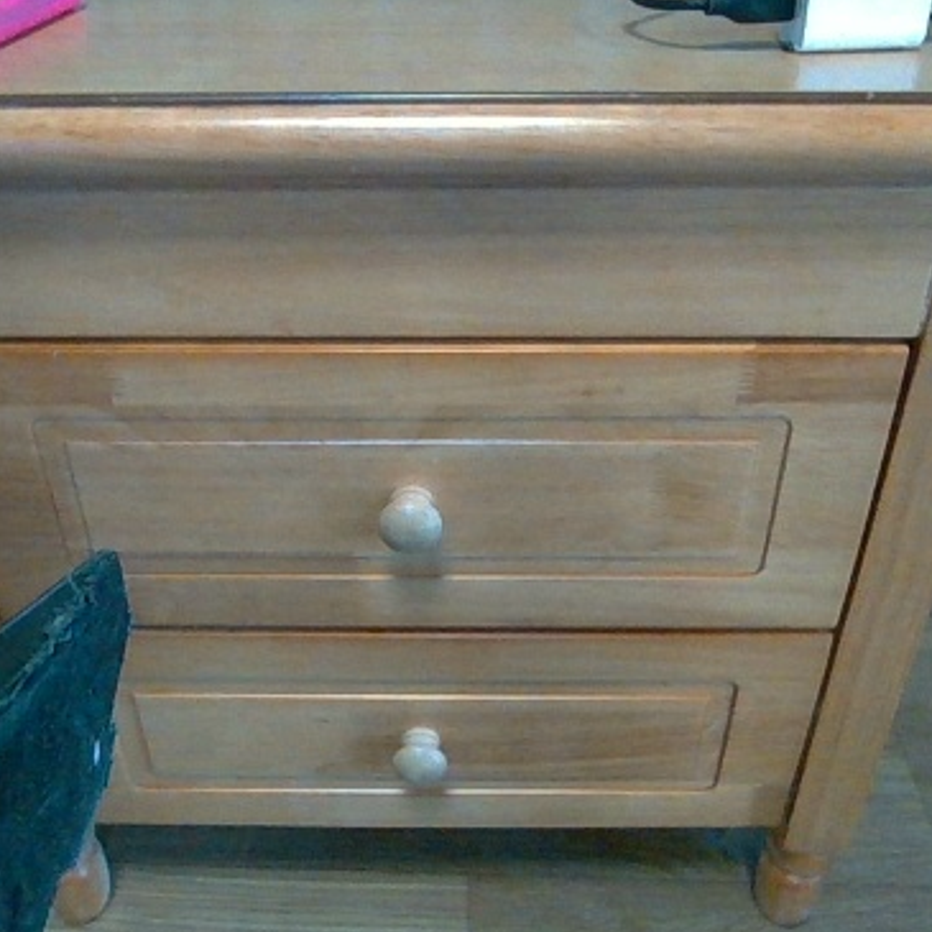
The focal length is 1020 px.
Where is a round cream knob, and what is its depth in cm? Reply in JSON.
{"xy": [409, 522], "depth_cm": 39.8}
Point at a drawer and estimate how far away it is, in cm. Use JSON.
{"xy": [269, 483], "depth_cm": 40.4}
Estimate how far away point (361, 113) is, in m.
0.322
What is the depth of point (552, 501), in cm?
40.9
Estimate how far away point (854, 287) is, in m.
0.358
